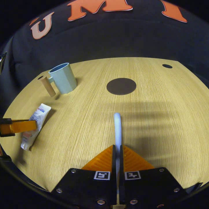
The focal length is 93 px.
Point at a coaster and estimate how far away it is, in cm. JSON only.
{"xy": [121, 86], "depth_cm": 26.0}
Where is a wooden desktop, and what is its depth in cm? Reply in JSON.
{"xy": [167, 116], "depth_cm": 17.7}
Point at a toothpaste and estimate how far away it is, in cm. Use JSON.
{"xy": [40, 114], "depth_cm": 17.9}
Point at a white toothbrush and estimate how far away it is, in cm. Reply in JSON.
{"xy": [117, 128], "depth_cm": 15.5}
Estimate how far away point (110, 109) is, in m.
0.204
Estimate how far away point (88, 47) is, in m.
0.412
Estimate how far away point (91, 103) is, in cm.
22.3
